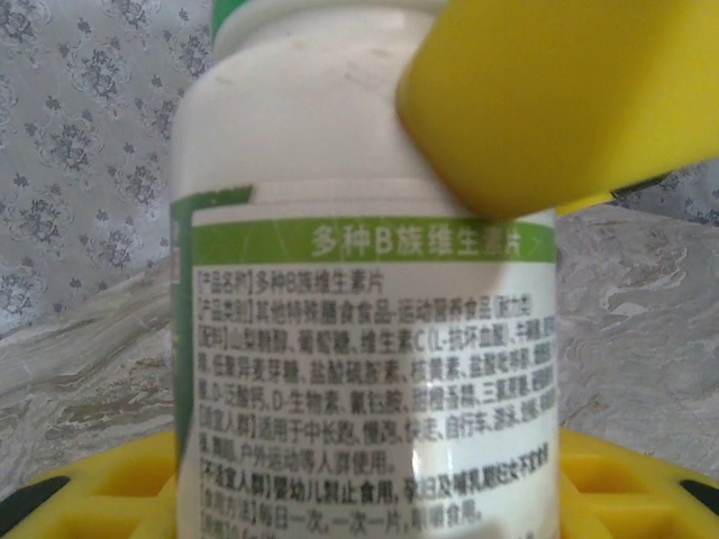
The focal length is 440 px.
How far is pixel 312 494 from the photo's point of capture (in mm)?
43

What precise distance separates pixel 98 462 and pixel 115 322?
1.537 ft

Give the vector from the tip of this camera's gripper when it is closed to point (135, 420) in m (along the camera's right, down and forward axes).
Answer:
(-0.190, 0.089, 0.267)

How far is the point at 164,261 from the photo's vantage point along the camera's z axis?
0.582 metres

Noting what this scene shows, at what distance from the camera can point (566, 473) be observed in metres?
0.069

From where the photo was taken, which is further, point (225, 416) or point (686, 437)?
point (686, 437)

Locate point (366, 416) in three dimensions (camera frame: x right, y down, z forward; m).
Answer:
(0.000, 0.014, 0.043)

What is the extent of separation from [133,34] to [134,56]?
0.023 meters

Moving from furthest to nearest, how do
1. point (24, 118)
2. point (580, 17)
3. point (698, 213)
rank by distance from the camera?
point (698, 213), point (24, 118), point (580, 17)

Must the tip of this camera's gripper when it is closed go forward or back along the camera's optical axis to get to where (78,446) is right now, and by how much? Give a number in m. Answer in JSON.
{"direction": "forward", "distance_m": 0.250}

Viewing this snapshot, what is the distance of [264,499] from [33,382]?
478mm

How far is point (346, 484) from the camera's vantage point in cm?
4.3

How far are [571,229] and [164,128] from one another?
0.532 metres

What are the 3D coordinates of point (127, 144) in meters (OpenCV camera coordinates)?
(-0.284, -0.151, 0.523)

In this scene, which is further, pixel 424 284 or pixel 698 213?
pixel 698 213

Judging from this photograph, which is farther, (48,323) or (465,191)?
(48,323)

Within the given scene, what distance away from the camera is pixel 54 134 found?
465 mm

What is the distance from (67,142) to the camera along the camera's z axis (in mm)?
477

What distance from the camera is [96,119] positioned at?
49.0 centimetres

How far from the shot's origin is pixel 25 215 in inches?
18.35

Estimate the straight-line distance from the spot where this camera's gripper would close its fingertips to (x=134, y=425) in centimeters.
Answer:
33.7

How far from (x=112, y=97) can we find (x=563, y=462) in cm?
58.0

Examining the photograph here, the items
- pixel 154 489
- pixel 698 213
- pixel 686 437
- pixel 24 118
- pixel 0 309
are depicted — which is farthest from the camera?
pixel 698 213

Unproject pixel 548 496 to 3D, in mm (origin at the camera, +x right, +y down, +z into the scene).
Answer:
(23, 29, 55)

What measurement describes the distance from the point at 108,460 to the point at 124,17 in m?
0.564

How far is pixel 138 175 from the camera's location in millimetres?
544

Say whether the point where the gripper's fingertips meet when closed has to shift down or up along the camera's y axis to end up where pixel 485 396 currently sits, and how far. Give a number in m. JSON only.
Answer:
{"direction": "up", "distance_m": 0.022}
